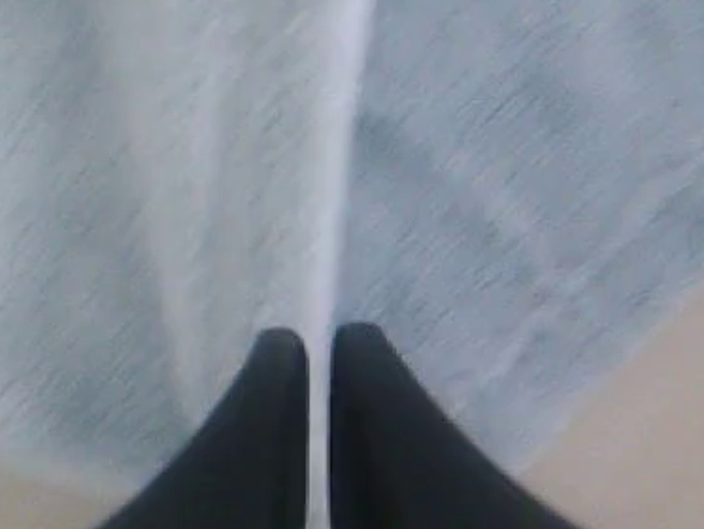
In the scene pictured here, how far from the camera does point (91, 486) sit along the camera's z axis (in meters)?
0.214

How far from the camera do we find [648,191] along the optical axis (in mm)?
197

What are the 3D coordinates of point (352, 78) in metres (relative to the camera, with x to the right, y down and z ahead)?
(0.000, -0.038, 0.190)

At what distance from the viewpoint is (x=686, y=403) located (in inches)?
8.21

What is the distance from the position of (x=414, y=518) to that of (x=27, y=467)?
0.528ft

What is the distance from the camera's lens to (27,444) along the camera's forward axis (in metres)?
0.211

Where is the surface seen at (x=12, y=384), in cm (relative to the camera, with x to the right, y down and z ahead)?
(-7.6, 2.6, 20.7)

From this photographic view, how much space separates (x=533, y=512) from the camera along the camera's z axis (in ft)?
0.251

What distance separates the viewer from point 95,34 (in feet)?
0.615

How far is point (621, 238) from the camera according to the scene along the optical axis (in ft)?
0.655

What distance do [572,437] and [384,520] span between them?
0.145 m

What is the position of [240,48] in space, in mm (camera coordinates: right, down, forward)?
(-23, -45, 188)

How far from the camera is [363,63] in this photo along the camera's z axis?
0.621 feet

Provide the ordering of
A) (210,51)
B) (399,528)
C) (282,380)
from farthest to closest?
(210,51) > (282,380) > (399,528)

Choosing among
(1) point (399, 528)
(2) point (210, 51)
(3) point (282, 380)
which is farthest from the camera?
(2) point (210, 51)

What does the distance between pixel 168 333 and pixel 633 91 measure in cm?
11.1

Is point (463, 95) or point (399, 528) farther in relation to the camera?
point (463, 95)

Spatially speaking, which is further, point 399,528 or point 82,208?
point 82,208

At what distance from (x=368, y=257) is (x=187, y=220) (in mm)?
40

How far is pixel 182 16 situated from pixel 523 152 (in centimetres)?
7.6

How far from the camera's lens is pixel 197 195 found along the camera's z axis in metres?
0.196

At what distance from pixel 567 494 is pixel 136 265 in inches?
4.23
